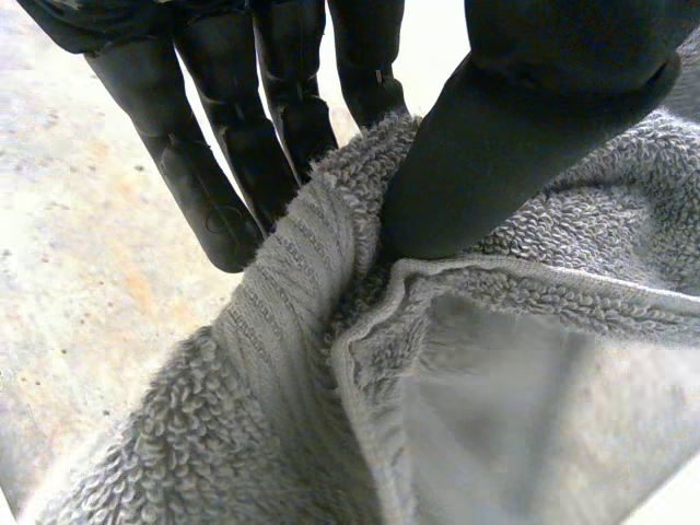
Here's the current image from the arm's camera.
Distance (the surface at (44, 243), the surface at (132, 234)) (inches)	4.3
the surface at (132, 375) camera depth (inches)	20.9
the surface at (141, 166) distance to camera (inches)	24.1
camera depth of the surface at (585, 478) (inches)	22.3
